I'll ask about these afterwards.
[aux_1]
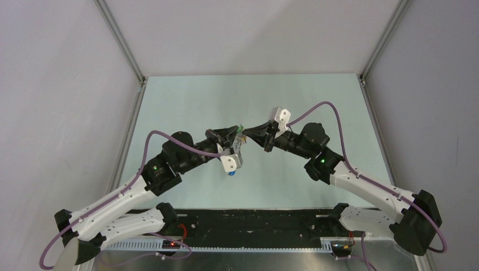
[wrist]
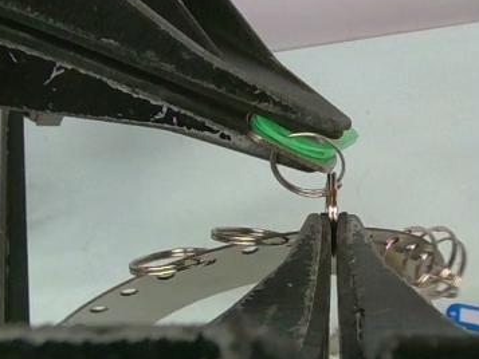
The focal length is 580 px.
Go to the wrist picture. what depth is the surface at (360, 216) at about 21.6 inches
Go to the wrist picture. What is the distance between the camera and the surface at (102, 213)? about 22.3 inches
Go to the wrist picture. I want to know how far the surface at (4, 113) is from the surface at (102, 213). about 7.7 inches
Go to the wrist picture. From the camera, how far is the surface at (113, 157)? about 24.3 inches
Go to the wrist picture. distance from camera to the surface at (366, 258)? about 4.2 inches
